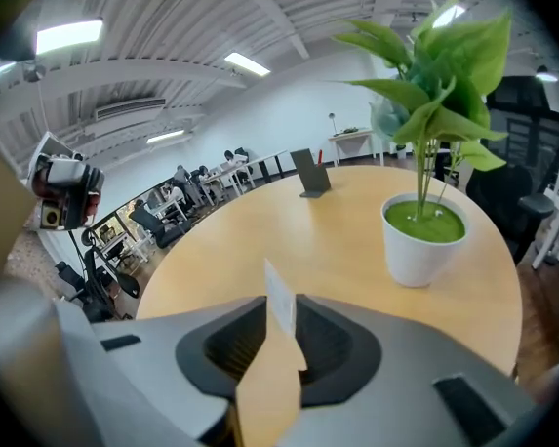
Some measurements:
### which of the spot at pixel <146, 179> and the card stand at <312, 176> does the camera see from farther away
spot at pixel <146, 179>

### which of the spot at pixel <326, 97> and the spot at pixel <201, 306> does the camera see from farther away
spot at pixel <326, 97>

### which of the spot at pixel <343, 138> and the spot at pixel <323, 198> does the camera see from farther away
spot at pixel <343, 138>

